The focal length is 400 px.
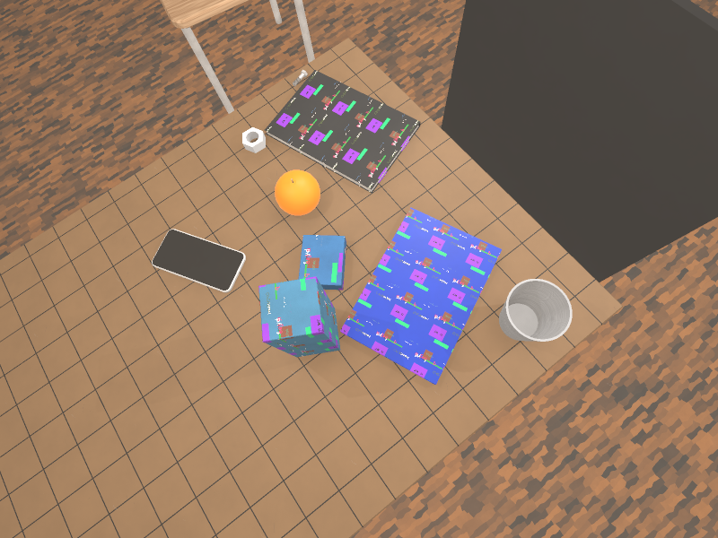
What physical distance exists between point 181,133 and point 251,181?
1.130 metres

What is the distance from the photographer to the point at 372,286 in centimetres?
65.0

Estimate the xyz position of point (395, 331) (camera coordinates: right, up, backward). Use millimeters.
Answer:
(57, -98, -625)

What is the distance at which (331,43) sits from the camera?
5.729 feet

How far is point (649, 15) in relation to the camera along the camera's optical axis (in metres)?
0.679

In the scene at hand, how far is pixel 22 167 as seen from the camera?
1656 mm

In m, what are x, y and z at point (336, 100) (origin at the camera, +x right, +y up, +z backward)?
(-0.044, 0.324, -0.769)

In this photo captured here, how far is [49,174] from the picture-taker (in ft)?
5.365

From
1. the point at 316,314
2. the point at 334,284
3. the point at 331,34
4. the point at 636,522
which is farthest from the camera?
the point at 331,34

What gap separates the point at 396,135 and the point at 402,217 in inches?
6.28

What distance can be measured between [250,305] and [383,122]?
413 millimetres

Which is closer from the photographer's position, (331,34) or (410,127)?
(410,127)

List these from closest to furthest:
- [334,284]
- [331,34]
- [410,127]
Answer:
[334,284] → [410,127] → [331,34]

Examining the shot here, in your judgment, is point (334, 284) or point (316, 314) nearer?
point (316, 314)

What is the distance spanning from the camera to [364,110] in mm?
757

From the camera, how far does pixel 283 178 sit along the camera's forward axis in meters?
0.662

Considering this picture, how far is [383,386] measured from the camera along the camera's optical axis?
0.612m

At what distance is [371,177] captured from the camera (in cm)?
71.1

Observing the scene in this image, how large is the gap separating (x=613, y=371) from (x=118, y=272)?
137.7 cm

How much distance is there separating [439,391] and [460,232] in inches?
10.22

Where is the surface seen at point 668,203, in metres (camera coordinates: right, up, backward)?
(0.675, 0.144, -0.871)

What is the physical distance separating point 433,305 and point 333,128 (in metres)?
0.380

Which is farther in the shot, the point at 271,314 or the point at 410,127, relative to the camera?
the point at 410,127
